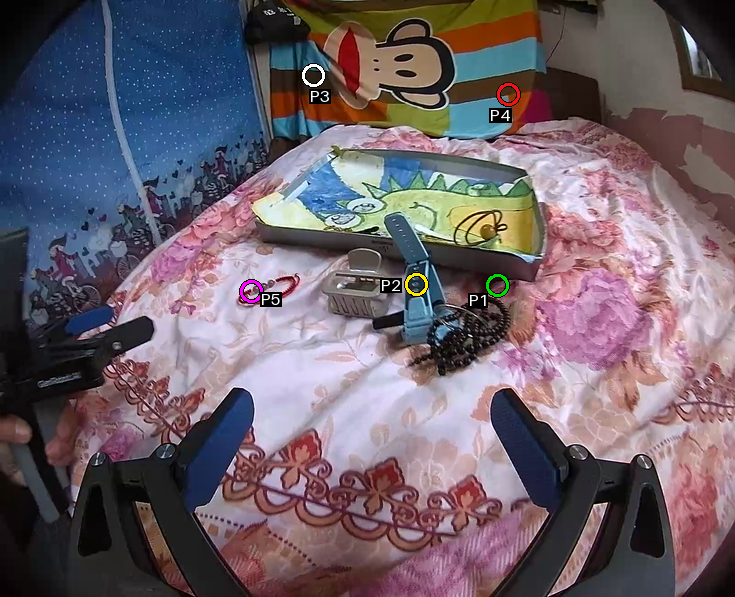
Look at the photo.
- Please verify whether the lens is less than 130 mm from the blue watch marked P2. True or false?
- False
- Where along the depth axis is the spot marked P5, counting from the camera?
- 287 mm
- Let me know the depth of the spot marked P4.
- 918 mm
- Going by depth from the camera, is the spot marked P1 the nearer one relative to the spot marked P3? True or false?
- True
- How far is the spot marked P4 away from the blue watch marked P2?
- 1364 mm
